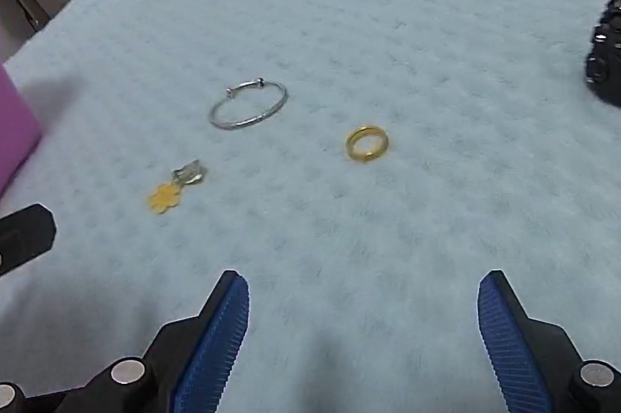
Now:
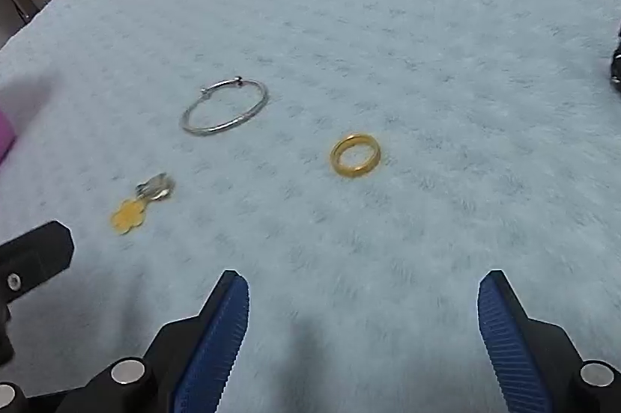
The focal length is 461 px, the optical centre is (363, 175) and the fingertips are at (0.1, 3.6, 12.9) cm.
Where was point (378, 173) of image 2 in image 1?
[386, 157]
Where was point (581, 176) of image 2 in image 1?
[558, 158]
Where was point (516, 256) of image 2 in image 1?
[503, 223]
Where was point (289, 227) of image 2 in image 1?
[312, 203]
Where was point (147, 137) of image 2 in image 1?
[178, 131]
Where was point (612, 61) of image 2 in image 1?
[586, 64]
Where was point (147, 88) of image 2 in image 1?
[174, 89]
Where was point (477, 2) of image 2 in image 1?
[471, 14]
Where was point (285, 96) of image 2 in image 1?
[303, 95]
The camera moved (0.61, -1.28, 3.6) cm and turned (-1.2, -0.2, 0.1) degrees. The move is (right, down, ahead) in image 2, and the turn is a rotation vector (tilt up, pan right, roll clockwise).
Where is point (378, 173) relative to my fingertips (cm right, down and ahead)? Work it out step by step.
Match in image 1: (386, 157)
Lens distortion: small
With the camera's turn undone = (386, 157) rotated by (1.2, 0.2, -0.1) degrees = (388, 147)
Shift in y = 147 - 173 = -26 px
Pixels from centre = 147 - 175 = -28 px
Depth = (focal length * move down - pixels from centre * move ahead) / shift = (461 * (-1.28) - (-28) * 3.6) / (-26) = (-590.08 - (-100.8)) / (-26) = -489.28 / (-26) = 18.8 cm
Right of the camera = (x - centre x) * depth / focal length = (378 - 363) * 18.8 / 461 = 0.6 cm
Down from the camera = (y - centre y) * depth / focal length = (173 - 175) * 18.8 / 461 = -0.1 cm
From the fingertips = (right, down, depth) - fingertips = (0.6, -0.1, 18.8) - (0.1, 3.6, 12.9) = (0.5, -3.7, 5.9) cm
Is that point where the fingertips would close? no
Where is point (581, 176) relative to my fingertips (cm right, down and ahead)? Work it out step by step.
Match in image 1: (558, 158)
Lens distortion: large, but it has little effect on this depth
With the camera's turn undone = (558, 158) rotated by (1.2, 0.2, -0.1) degrees = (560, 148)
Shift in y = 148 - 176 = -28 px
Pixels from centre = 148 - 175 = -27 px
Depth = (focal length * move down - pixels from centre * move ahead) / shift = (461 * (-1.28) - (-27) * 3.6) / (-28) = (-590.08 - (-97.2)) / (-28) = -492.88 / (-28) = 17.6 cm
Right of the camera: about 9.0 cm
Down from the camera: about 0.0 cm
From the fingertips = (right, down, depth) - fingertips = (9.0, 0.0, 17.6) - (0.1, 3.6, 12.9) = (8.9, -3.6, 4.7) cm
Is that point where the fingertips would close? no
